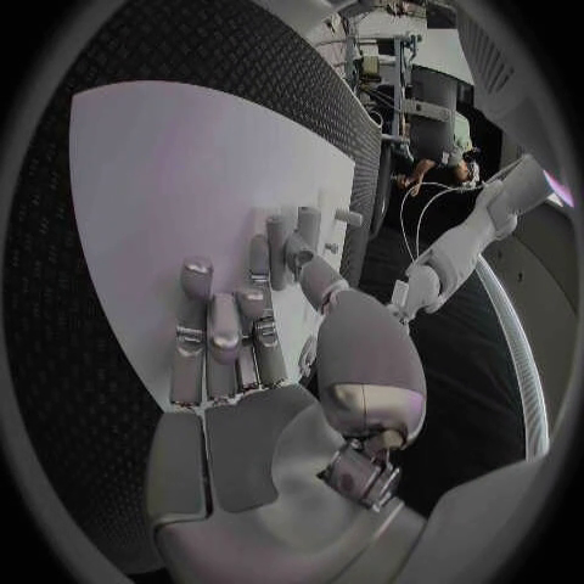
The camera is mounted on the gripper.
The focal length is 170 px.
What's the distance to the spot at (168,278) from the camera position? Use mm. about 82 millimetres
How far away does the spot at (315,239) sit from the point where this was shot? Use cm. about 15.3 centimetres
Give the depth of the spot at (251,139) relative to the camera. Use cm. about 9.7 centimetres
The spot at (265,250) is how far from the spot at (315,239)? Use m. about 0.054 metres
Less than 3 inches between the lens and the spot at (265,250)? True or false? false
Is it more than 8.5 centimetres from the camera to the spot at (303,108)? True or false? true
